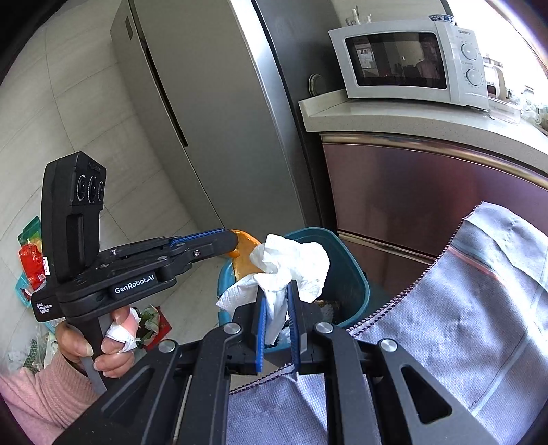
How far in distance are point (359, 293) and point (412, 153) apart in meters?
0.33

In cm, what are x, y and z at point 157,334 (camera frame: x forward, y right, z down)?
(109.3, -75.2, 62.7)

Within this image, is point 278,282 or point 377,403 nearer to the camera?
point 377,403

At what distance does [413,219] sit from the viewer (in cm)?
44.4

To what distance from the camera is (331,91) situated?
0.54 meters

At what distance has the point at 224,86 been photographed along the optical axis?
42.9 centimetres

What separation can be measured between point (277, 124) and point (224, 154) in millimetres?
254

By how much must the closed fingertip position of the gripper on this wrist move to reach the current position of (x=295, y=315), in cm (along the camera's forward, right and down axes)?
(-4.3, 0.8, -0.3)

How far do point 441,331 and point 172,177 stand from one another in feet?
4.09

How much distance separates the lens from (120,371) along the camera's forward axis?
0.403 ft

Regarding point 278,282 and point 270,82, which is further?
point 270,82

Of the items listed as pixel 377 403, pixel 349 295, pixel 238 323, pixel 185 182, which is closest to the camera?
pixel 377 403

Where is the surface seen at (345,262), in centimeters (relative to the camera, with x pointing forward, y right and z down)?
(28.3, 10.0, 3.5)

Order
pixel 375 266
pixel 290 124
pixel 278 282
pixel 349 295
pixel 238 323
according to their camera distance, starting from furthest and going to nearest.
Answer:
pixel 375 266 → pixel 290 124 → pixel 349 295 → pixel 278 282 → pixel 238 323

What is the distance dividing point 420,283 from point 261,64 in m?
0.50

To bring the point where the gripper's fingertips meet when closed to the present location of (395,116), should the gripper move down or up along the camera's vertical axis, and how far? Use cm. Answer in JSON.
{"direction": "up", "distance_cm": 27.9}

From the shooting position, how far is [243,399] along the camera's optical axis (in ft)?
0.42

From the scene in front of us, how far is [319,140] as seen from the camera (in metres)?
0.54

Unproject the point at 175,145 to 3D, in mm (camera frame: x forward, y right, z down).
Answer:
(790, -434, -402)

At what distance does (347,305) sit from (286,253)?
211 mm

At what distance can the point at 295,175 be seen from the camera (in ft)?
1.74

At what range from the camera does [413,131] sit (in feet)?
1.04

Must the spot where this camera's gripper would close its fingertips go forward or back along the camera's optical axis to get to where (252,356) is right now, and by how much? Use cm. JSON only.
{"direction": "back", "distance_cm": 6.4}

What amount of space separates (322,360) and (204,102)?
26.22 inches

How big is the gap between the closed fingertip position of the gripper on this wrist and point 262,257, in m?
0.03

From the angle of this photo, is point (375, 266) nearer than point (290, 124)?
No

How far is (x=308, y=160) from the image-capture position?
21.77 inches
